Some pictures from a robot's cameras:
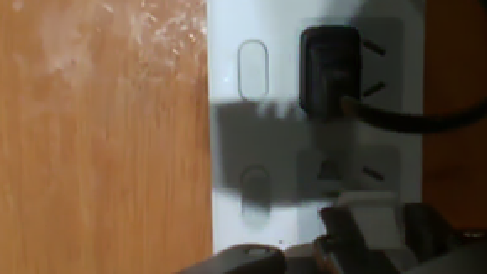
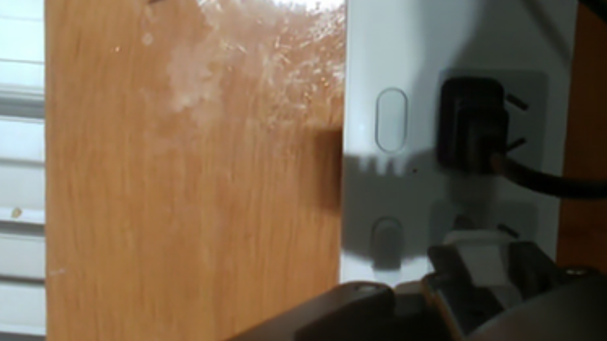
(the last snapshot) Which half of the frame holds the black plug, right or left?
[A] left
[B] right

[B] right

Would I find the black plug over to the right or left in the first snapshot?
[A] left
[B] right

[B] right

